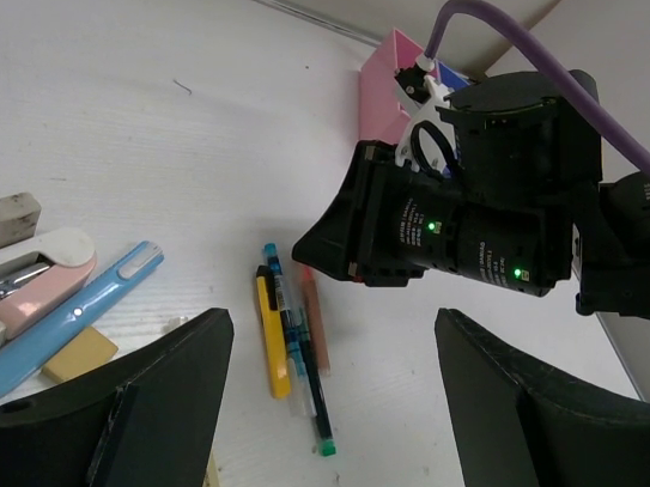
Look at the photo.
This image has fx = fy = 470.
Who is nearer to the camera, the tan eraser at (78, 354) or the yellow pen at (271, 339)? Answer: The tan eraser
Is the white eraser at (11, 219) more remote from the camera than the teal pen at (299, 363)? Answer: No
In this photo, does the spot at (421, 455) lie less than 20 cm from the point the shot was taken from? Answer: No
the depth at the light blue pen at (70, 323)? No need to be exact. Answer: 11 in
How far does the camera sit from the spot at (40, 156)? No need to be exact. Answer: 13 in
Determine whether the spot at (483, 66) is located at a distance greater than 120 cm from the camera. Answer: No
